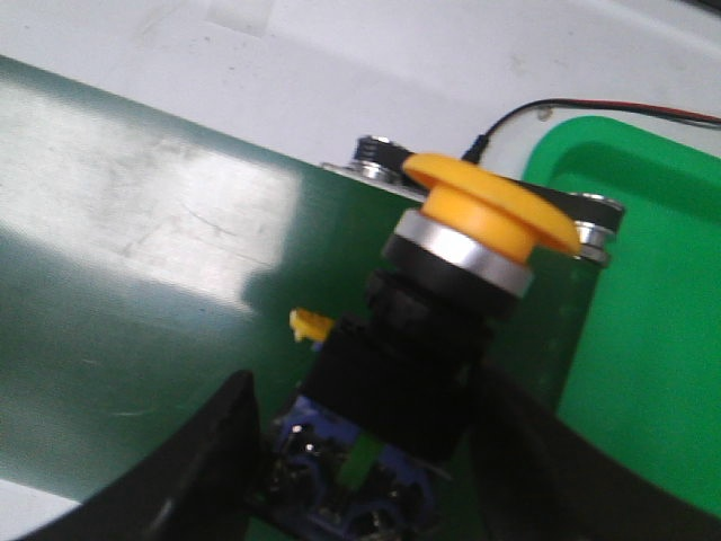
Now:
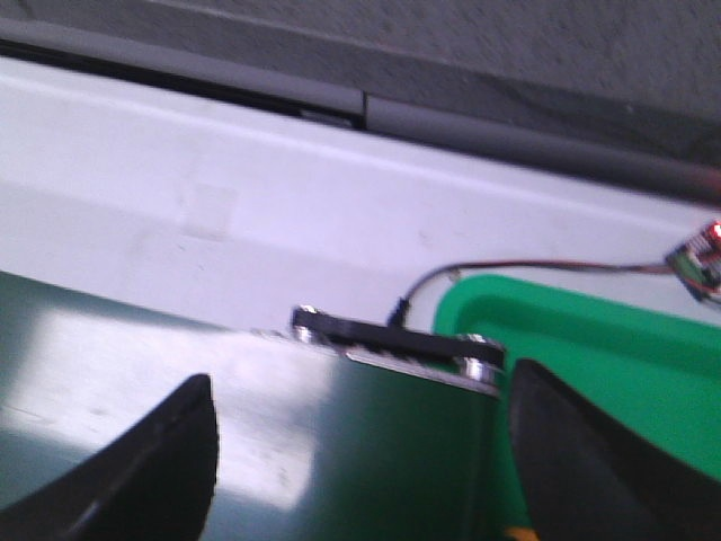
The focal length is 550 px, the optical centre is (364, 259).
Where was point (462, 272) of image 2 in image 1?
[555, 109]
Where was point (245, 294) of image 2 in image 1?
[288, 110]
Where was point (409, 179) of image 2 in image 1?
out of view
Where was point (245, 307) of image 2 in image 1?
[289, 126]
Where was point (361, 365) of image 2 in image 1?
hidden
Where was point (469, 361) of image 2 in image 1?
[583, 220]
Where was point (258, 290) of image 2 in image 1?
[305, 106]
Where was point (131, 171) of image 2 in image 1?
out of view
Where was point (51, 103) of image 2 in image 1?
out of view
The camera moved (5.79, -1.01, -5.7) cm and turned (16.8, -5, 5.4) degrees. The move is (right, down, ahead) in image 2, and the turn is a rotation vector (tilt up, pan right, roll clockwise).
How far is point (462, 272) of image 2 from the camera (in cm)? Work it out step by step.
Match in image 1: (555, 109)
Lens distortion: small
Corrected for the turn = (555, 109) rotated by (-16.8, 5, -5.4) degrees = (594, 252)
Shift in x = 594 - 462 = 132 px
Pixels from centre = 594 - 364 = 230 px
Depth = (focal length * move right - pixels from centre * move ahead) / shift = (550 * 5.79 - 230 * (-5.7)) / 132 = (3184.5 - (-1311)) / 132 = 4495.5 / 132 = 34.1 cm
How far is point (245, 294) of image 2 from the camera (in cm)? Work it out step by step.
Match in image 1: (288, 110)
Lens distortion: small
Corrected for the turn = (288, 110) rotated by (-16.8, 5, -5.4) degrees = (333, 280)
Shift in x = 333 - 245 = 88 px
Pixels from centre = 333 - 364 = -31 px
Depth = (focal length * move right - pixels from centre * move ahead) / shift = (550 * 5.79 - (-31) * (-5.7)) / 88 = (3184.5 - 176.7) / 88 = 3007.8 / 88 = 34.2 cm
